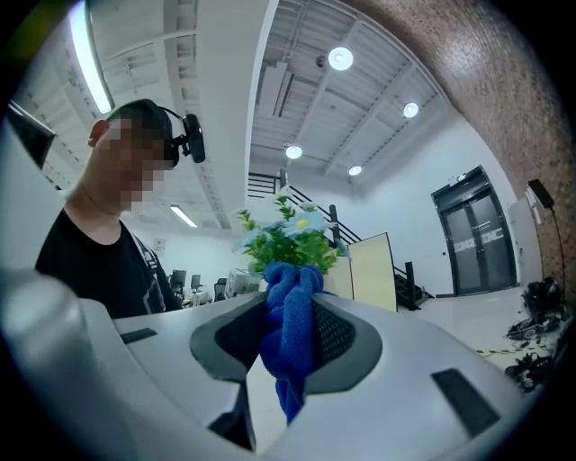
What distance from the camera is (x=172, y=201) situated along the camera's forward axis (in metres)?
2.73

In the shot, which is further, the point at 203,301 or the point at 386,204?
the point at 386,204

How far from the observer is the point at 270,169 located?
5.40 m

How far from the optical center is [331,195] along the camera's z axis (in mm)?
5698

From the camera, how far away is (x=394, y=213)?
4.31 m

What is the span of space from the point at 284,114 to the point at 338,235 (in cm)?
425.2

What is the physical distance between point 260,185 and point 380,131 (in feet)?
16.13

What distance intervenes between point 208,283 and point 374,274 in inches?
167.08

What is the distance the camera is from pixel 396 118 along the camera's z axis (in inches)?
128.36

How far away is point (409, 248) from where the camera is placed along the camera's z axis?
144.36 inches

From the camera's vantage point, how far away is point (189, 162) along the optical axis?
159.4 centimetres

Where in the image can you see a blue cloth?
[290,338]

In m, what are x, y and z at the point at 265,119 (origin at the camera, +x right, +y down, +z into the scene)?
(-0.736, -3.637, 3.873)

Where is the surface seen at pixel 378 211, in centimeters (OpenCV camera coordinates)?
(376.1, -64.2, 500.8)

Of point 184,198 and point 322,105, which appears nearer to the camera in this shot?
point 184,198

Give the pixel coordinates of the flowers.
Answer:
(285, 236)

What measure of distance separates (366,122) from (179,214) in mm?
6083

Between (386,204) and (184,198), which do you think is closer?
(184,198)

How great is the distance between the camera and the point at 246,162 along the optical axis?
157.0 centimetres
